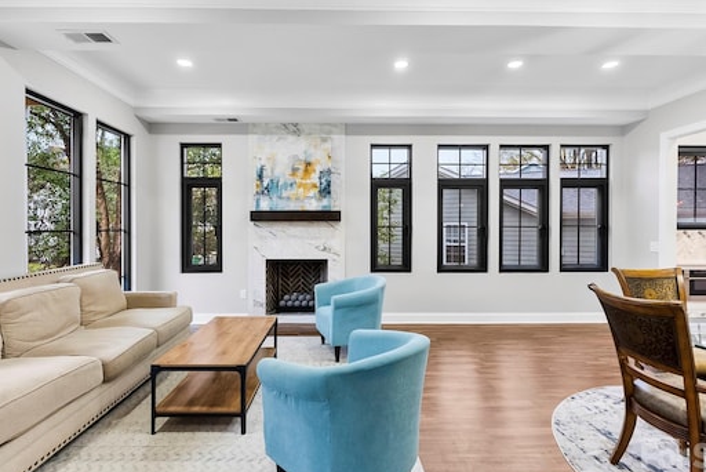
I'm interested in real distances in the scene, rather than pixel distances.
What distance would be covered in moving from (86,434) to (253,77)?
139 inches

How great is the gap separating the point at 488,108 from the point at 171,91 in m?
3.98

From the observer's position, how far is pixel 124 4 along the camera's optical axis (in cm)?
249

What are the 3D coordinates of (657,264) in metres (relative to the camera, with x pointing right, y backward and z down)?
(3.68, -4.65, 0.34)

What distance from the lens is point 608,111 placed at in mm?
4789

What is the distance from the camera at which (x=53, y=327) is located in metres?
2.69

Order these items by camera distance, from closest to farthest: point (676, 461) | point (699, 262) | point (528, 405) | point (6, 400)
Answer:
point (6, 400)
point (676, 461)
point (528, 405)
point (699, 262)

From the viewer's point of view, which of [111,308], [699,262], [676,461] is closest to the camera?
[676,461]

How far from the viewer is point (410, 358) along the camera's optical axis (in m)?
1.63

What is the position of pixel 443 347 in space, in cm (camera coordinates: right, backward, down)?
(99, -420, 123)

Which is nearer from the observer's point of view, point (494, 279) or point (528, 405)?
point (528, 405)

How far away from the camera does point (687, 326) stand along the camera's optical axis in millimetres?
1626

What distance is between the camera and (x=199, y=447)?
2246mm

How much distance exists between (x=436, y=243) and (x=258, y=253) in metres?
2.45

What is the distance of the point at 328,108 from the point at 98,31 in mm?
2522

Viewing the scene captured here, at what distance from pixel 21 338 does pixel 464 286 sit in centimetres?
467

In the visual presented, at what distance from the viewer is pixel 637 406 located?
2.02m

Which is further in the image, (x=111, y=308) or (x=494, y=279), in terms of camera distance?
(x=494, y=279)

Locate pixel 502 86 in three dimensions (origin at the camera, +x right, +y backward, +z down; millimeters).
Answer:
(1751, -4410, -1765)

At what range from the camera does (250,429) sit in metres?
2.44

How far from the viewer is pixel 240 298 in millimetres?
5152

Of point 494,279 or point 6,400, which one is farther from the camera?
point 494,279

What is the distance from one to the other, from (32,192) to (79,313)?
1.19 metres
